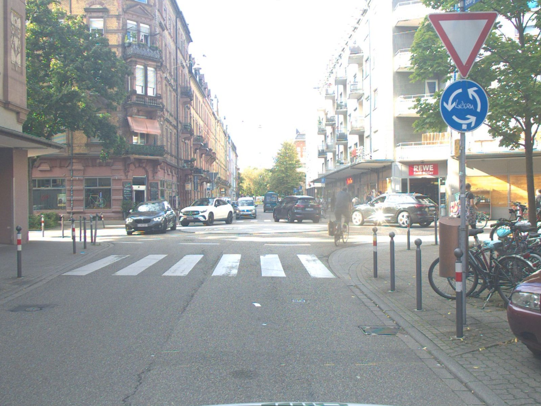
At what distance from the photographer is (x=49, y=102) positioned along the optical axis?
31.7 metres

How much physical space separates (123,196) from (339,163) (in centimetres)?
2014

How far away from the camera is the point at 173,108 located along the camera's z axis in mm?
49563

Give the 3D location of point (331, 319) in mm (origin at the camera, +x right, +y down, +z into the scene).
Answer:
(794, 1442, 7091)

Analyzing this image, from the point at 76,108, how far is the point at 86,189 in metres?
8.73

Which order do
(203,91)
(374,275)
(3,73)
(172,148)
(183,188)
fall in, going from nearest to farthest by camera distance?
(374,275), (3,73), (172,148), (183,188), (203,91)

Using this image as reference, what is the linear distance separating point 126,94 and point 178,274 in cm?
2649

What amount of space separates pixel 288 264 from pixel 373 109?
1078 inches

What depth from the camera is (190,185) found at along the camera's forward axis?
56.3 metres

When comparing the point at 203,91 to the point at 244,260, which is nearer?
the point at 244,260

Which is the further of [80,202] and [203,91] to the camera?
[203,91]

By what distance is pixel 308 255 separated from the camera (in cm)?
1458

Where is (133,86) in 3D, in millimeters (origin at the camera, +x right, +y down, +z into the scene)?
(-9847, -8004, 39378)

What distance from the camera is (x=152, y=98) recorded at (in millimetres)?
40444

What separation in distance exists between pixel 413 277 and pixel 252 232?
13.2 meters

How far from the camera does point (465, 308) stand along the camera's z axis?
7.22 meters

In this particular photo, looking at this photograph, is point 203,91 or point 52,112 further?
point 203,91

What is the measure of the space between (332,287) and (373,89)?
31053mm

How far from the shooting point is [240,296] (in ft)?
28.5

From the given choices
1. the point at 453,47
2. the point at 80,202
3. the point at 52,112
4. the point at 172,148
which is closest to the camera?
the point at 453,47

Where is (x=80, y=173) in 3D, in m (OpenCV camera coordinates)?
(-13.75, -2.02, 39.71)

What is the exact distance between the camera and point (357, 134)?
44037 mm

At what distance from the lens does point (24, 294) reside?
8.67 metres
